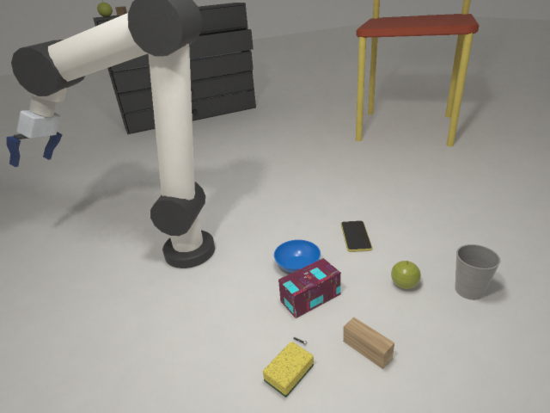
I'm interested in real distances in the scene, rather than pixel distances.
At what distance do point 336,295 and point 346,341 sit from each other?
13.4 centimetres

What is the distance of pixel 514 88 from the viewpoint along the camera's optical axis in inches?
87.17

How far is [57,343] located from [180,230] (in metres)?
0.367

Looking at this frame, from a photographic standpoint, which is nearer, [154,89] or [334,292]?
[154,89]

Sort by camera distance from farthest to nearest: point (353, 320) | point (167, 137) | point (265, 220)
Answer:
1. point (265, 220)
2. point (167, 137)
3. point (353, 320)

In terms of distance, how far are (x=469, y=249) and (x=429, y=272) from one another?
0.118 metres

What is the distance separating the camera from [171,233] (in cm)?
97.9

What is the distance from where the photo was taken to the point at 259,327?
832 millimetres

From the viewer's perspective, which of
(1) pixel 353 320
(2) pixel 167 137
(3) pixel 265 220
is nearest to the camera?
(1) pixel 353 320

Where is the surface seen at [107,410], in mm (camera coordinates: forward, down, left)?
(692, 374, 306)

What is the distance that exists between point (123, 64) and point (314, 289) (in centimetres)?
152.5

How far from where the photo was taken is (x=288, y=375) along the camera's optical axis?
69.1 centimetres

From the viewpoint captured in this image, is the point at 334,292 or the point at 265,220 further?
the point at 265,220

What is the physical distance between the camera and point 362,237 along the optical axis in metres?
1.072

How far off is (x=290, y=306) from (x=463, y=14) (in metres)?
1.540

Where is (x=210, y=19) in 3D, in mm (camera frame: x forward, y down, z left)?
(1936, -959, 333)

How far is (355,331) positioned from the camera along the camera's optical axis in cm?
74.7

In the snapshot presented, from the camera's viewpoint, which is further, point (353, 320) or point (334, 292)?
point (334, 292)

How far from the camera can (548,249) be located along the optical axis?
97.8cm

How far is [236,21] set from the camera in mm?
1994

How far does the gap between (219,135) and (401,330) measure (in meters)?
1.384

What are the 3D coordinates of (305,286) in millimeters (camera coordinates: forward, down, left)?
(831, 175, -67)

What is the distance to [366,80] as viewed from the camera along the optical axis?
8.651 feet
